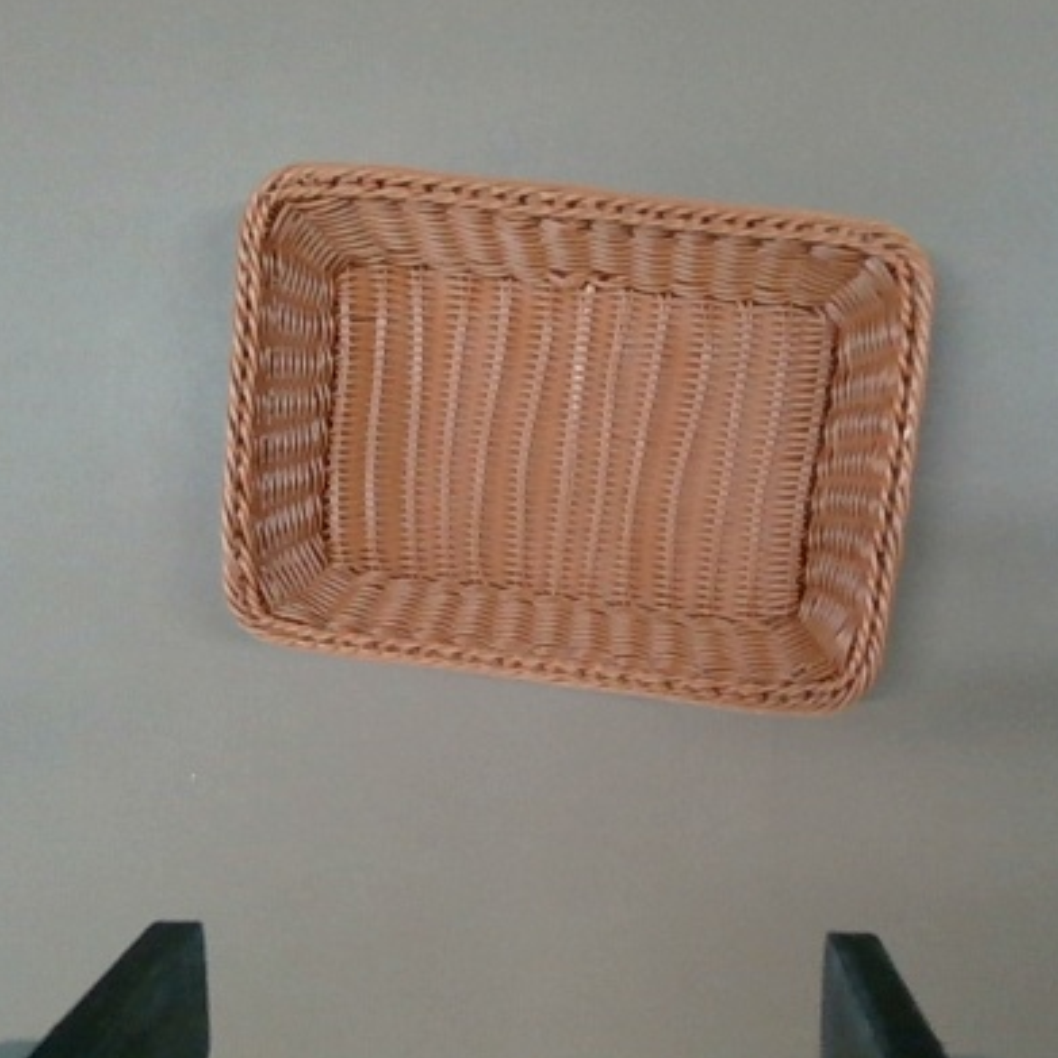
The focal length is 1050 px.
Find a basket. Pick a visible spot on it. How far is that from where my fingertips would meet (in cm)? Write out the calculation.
Where the fingertips would meet: at (516, 989), depth ≈ 16.4 cm
Basket: at (575, 431), depth ≈ 58.3 cm
Forward = object depth - fingertip depth = 58.3 - 16.4 = 41.9 cm
Right of the fingertips ≈ 0.6 cm
Down from the fingertips ≈ -15.2 cm
Distance = sqrt(forward^2 + right^2 + down^2) = sqrt(41.9^2 + 0.6^2 + (-15.2)^2) = 44.6 cm
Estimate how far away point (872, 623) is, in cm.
53.1
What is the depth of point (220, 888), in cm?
64.1
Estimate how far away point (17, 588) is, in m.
0.623
